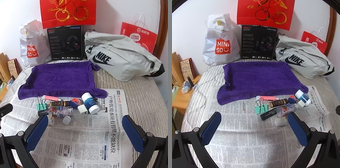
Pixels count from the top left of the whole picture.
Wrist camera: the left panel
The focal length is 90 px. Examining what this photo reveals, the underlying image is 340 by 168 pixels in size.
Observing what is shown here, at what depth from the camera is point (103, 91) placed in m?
0.33

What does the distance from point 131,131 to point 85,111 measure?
208 millimetres

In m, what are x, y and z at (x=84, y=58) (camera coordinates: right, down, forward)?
(0.005, -0.178, 0.584)

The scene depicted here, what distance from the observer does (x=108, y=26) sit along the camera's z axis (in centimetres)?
45.5

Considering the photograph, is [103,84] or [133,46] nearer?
[133,46]

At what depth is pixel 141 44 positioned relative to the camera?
1.324ft

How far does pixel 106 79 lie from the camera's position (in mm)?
422

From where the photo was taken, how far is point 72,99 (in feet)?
1.03

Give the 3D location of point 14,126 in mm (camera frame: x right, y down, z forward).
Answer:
(-273, 159, 229)

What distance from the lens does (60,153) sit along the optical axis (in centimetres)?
18.6

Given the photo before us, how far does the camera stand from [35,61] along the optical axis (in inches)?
19.84

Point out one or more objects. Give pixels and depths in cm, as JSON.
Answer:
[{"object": "newspaper", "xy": [83, 146], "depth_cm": 20.5}, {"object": "white-and-blue bottle", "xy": [90, 103], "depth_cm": 28.4}, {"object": "white cube", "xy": [82, 109], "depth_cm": 27.7}]

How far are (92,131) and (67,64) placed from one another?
14.64 inches

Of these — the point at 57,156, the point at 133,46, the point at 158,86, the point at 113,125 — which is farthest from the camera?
the point at 158,86

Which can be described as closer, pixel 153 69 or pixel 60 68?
pixel 153 69

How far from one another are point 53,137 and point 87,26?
1.975 ft

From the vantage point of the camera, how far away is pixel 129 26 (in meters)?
0.36

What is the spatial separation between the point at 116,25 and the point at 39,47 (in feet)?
1.63
